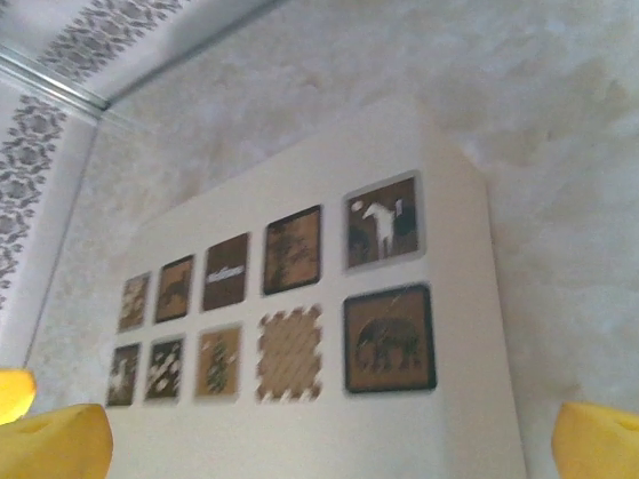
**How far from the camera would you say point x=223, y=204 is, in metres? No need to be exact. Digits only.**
0.27

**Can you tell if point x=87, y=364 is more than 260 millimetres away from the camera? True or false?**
true

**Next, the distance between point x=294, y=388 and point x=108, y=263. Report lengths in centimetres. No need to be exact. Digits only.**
46

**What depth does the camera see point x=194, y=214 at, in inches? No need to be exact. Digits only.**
11

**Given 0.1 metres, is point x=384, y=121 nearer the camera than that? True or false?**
false

